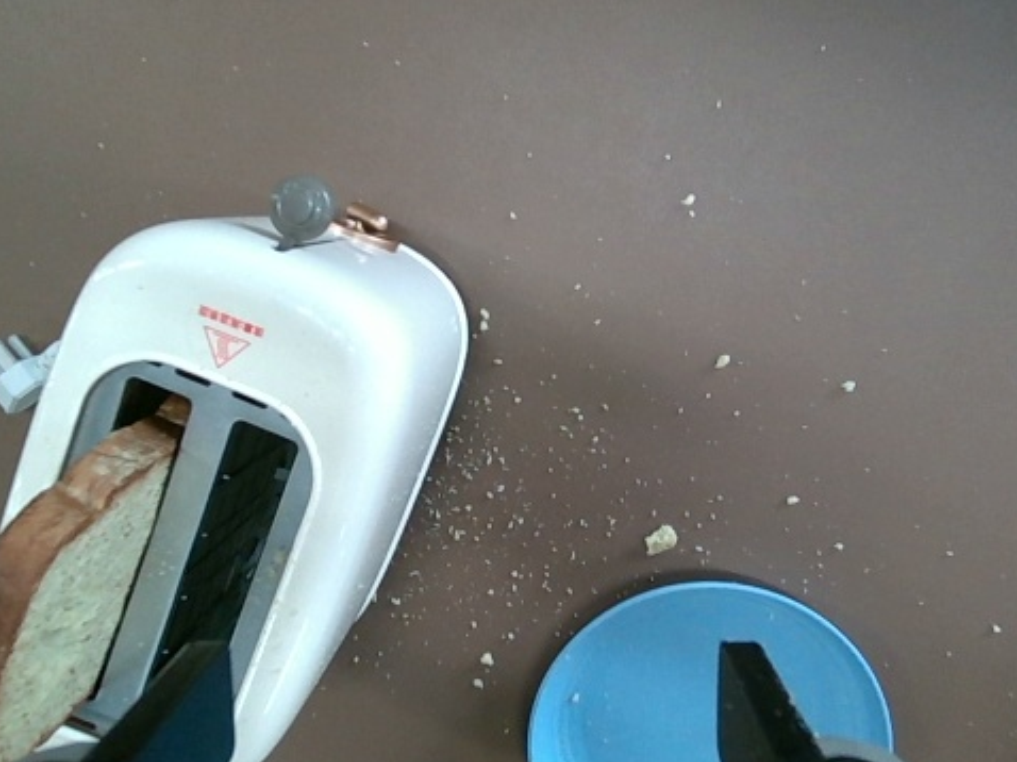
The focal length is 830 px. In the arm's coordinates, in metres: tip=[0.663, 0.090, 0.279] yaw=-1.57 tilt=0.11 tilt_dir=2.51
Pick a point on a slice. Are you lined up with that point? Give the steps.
Slice: pixel (35, 626)
Where the gripper would land: (545, 370)
Gap right in the picture ≈ -0.143 m
Gap up in the picture ≈ -0.033 m
Picture right, in the arm's axes = (cos(yaw), sin(yaw)) = (cos(-1.57), sin(-1.57)) = (0.001, -1.000)
Picture up, in the arm's axes = (-sin(yaw), cos(yaw)) = (1.000, 0.001)
Move = gap right × picture right + gap up × picture up = -0.143 × (0.001, -1.000) + (-0.033) × (1.000, 0.001) = (-0.033, 0.143) m
New position = tip + move = (0.663, 0.090) + (-0.033, 0.143) = (0.630, 0.233) m
Distance to move = √((-0.033)² + 0.143²) = 0.147 m
Lined up (within 0.02 m)? 0.147 ≥ 0.02, so no
